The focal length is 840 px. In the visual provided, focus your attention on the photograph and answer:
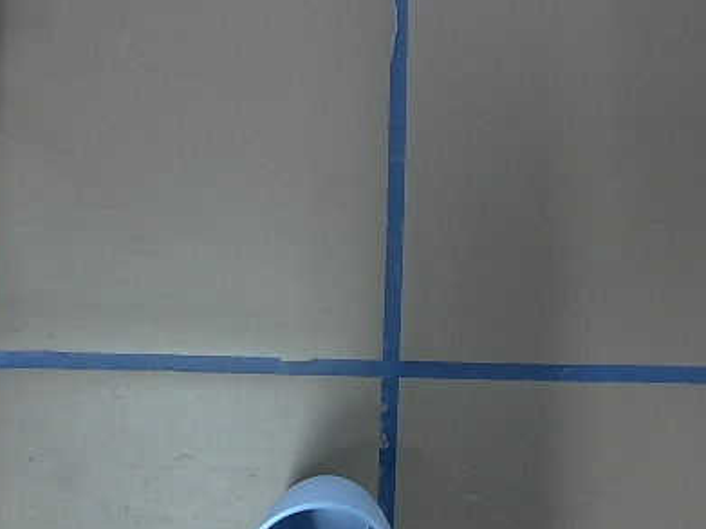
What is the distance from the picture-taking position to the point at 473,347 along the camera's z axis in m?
0.485

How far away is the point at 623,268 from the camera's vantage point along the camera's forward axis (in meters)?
0.485

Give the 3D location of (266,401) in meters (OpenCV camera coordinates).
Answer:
(-0.051, 0.080, 0.485)

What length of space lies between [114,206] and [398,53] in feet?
0.610

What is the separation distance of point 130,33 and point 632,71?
28.9cm

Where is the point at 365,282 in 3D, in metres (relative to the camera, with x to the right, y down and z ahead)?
(0.007, 0.011, 0.485)

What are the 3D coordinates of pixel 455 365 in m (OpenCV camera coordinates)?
(0.060, 0.059, 0.485)

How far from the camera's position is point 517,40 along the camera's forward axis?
48.6 cm

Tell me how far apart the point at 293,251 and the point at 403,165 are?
0.081 meters

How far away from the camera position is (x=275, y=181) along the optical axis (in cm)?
48.5

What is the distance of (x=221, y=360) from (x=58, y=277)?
0.106m

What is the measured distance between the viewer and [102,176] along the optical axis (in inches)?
19.07

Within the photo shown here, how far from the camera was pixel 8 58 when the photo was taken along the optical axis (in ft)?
1.589

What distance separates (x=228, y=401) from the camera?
0.484 metres

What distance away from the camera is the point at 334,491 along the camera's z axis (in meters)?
0.427

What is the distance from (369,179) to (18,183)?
7.99 inches

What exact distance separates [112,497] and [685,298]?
351 mm

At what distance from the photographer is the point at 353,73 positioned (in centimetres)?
48.5
